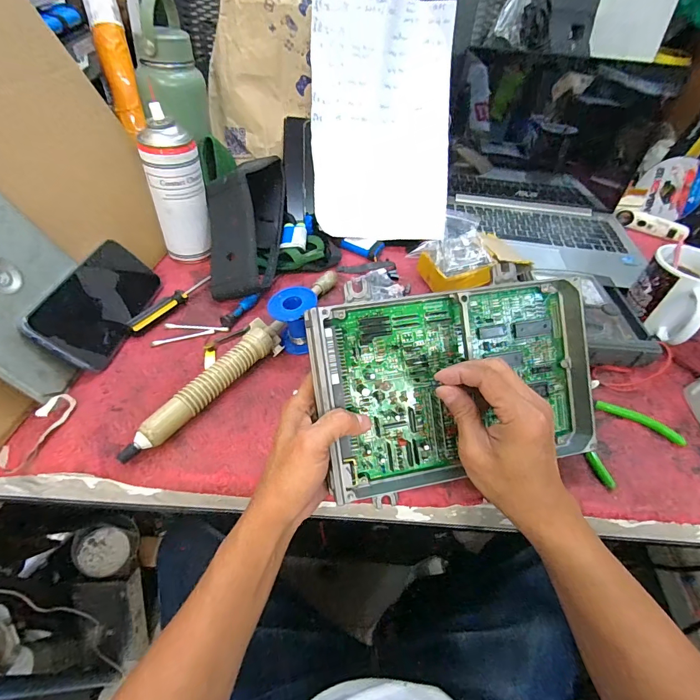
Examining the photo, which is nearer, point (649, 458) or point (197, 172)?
point (649, 458)

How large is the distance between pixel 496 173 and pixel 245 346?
72.7cm

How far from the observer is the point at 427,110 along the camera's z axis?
0.585 metres

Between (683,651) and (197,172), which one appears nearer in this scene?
(683,651)

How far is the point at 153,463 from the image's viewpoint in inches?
13.52

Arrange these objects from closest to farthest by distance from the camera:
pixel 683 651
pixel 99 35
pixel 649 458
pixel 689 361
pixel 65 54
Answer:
pixel 683 651, pixel 649 458, pixel 65 54, pixel 689 361, pixel 99 35

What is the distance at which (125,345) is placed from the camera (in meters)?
0.414

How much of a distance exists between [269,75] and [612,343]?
1.926 feet

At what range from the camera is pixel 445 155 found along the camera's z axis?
59.4cm

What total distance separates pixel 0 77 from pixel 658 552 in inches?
37.49

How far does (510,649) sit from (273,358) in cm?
46.2

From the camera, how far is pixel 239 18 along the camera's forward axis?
524mm

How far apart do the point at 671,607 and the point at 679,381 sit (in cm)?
28.6

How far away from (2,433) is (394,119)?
61.8cm

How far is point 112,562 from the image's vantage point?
790 millimetres

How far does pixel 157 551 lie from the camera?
0.837 metres

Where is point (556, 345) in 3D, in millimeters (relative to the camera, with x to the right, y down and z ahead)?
(195, -4, 365)

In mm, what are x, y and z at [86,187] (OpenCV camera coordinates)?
(-319, -196, 466)

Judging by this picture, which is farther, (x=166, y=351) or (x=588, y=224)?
(x=588, y=224)

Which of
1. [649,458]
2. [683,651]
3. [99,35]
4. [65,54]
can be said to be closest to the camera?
[683,651]

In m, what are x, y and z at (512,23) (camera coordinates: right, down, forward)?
(0.241, -0.483, 0.571)

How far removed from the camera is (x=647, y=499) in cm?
36.0

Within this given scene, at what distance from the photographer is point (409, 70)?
1.865 ft
